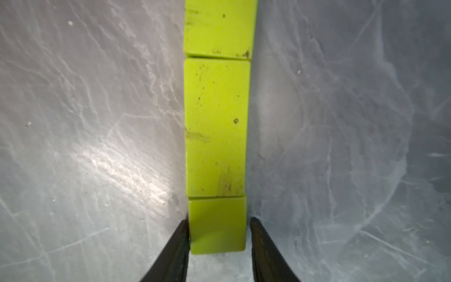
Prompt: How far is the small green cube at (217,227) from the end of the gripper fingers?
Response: 1.4 cm in a straight line.

